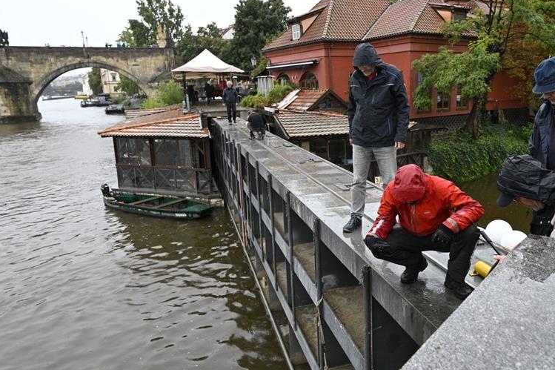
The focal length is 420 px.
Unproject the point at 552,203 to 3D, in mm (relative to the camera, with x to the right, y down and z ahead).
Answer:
(2011, 141, 2886)

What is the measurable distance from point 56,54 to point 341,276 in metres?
54.7

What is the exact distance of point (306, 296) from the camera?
8.57m

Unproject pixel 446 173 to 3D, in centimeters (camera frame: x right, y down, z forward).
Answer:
(854, -55, 2039)

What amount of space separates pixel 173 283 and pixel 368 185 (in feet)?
28.6

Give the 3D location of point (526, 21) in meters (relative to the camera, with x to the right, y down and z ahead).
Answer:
(10.27, -6.71, 15.80)

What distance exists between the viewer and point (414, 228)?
3410 millimetres

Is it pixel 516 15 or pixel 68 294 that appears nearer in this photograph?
pixel 68 294

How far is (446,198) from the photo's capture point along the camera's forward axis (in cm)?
329

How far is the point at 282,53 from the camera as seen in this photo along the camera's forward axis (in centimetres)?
2829

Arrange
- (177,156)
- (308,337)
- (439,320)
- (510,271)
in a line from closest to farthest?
1. (510,271)
2. (439,320)
3. (308,337)
4. (177,156)

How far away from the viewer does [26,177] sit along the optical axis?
91.1 feet

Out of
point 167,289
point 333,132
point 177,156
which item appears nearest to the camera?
point 167,289

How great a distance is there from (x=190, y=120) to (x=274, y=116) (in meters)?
4.69

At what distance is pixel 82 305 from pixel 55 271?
2938 mm

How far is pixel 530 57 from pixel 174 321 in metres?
20.1

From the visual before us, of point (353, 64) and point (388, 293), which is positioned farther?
point (353, 64)

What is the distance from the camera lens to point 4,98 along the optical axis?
51.1 m

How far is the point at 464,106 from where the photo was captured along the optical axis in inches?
943

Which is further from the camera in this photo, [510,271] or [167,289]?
[167,289]

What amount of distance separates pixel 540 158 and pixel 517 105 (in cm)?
2648

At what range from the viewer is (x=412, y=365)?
1851mm

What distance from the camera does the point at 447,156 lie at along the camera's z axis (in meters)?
20.6
